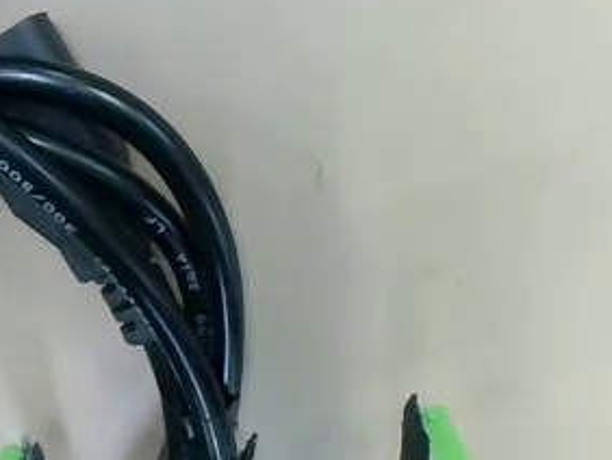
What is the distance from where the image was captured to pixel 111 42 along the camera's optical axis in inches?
5.31

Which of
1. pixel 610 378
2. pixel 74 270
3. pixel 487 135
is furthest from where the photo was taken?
pixel 610 378

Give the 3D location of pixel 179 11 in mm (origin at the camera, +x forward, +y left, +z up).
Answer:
(135, 22, 39)

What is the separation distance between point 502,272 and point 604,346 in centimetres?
3.5

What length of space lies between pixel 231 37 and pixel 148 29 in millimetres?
15

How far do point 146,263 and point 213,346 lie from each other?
23 millimetres

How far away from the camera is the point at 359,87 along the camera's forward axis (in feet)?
0.47

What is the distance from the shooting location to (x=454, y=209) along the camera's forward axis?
156 millimetres

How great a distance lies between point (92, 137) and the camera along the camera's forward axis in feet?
0.42

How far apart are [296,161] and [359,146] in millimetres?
12

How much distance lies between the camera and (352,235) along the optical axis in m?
0.15

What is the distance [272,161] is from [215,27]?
0.03 meters

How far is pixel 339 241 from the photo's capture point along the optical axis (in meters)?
0.15

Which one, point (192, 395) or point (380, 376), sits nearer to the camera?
point (192, 395)

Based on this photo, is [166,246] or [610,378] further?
[610,378]

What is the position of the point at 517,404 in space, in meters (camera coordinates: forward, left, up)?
(0.174, -0.049, -0.040)

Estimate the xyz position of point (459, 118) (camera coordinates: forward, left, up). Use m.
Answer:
(0.150, -0.030, 0.022)

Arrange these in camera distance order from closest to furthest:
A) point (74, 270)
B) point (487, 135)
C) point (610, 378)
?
1. point (74, 270)
2. point (487, 135)
3. point (610, 378)

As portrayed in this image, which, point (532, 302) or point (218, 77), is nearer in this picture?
point (218, 77)

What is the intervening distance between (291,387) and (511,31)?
0.278 ft

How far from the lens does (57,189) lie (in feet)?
0.39

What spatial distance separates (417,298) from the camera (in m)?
0.16

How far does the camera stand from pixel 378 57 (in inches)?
5.65
